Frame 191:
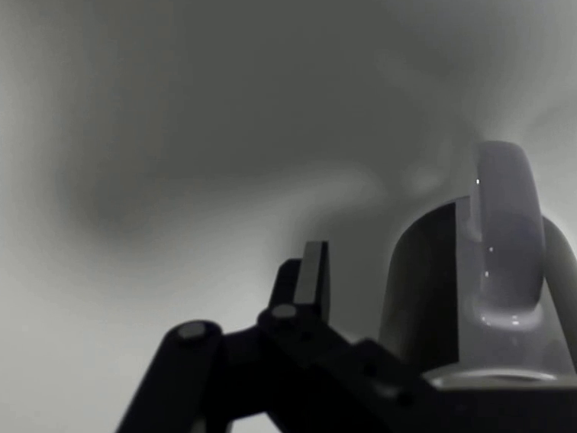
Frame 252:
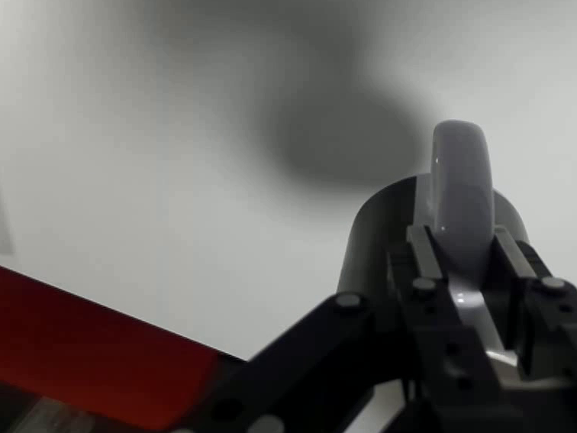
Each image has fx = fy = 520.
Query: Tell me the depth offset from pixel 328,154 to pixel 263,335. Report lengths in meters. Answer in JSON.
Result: {"value_m": 0.162}
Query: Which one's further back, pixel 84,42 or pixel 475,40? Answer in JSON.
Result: {"value": "pixel 84,42"}
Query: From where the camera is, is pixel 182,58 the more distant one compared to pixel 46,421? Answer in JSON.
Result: {"value": false}
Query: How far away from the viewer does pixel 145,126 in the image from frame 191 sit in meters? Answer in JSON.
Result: {"value_m": 0.251}
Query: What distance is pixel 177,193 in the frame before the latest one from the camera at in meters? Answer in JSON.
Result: {"value_m": 0.267}
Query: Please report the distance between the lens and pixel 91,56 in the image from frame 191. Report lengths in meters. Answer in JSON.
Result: {"value_m": 0.240}
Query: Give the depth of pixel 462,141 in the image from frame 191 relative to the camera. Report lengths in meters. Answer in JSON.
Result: {"value_m": 0.214}
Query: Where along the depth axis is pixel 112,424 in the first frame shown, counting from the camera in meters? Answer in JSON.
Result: {"value_m": 0.385}
